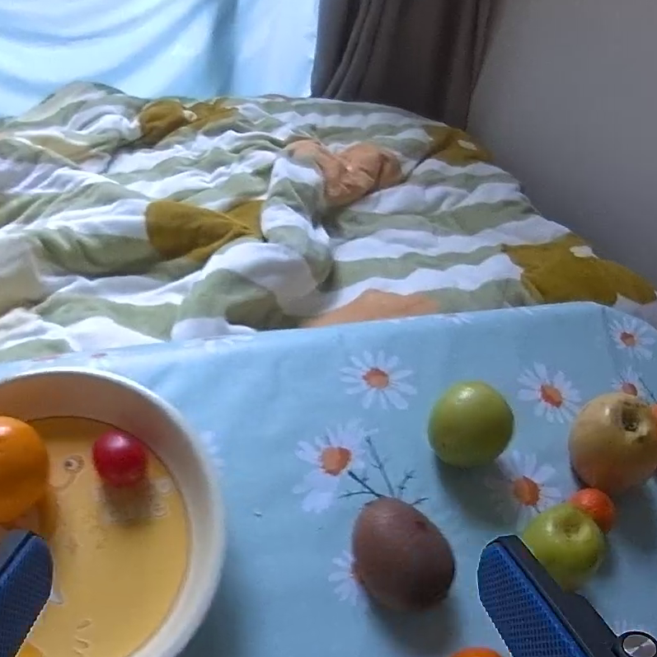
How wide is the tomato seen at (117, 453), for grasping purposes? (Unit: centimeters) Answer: About 3.1cm across.
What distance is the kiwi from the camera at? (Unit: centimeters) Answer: Maybe 24.1cm.
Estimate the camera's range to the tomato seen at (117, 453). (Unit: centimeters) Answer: Depth: 26.8cm.
